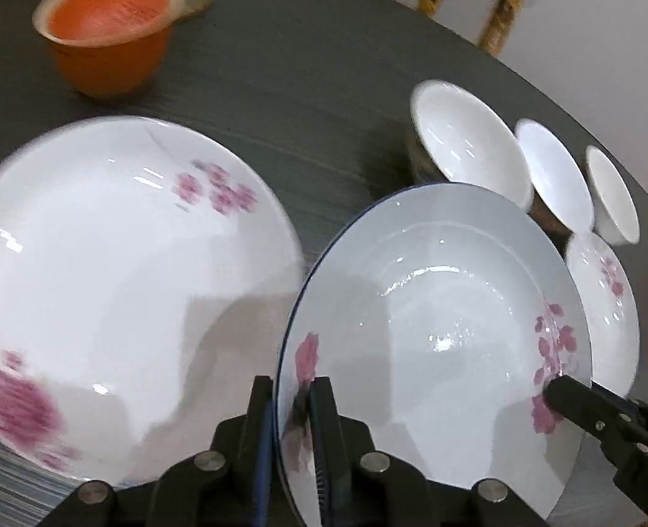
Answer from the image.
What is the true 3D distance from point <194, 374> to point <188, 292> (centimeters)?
4.3cm

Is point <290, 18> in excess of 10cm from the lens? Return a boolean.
true

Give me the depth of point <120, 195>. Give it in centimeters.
18.0cm

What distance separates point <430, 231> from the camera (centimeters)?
15.9cm

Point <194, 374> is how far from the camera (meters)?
0.179m

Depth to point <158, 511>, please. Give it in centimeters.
5.5cm

